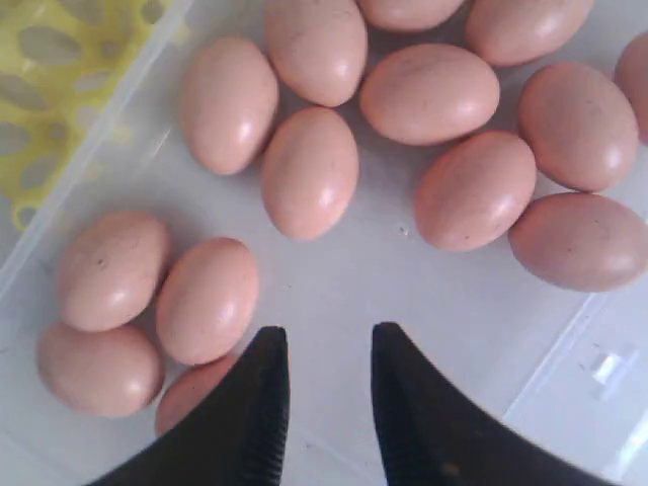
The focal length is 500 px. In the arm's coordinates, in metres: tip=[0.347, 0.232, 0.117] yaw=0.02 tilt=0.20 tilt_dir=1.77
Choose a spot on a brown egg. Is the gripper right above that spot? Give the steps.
Brown egg: at (430, 93)
Where the gripper would land: (330, 246)
Offset right in the image ≈ 0.038 m
Offset up in the image ≈ 0.072 m
Image right, in the arm's axes = (cos(yaw), sin(yaw)) = (cos(0.02), sin(0.02)) = (1.000, 0.020)
Image up, in the arm's axes = (-sin(yaw), cos(yaw)) = (-0.020, 1.000)
Move = offset right · image right + offset up · image up = 0.038 · (1.000, 0.020) + 0.072 · (-0.020, 1.000) = (0.037, 0.073) m
Goal = tip + move = (0.347, 0.232) + (0.037, 0.073) = (0.384, 0.305) m
Length of the move = √(0.037² + 0.073²) = 0.082 m
Lined up (within 0.02 m)? 0.082 ≥ 0.02, so no
